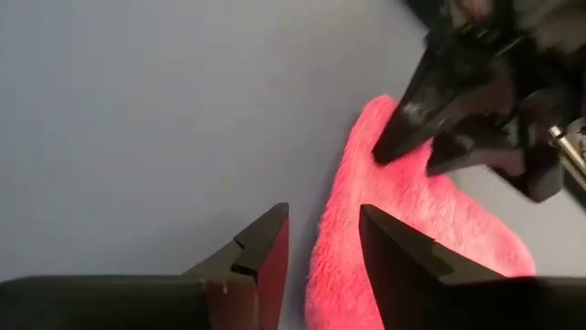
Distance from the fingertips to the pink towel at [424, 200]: 12.5 centimetres.
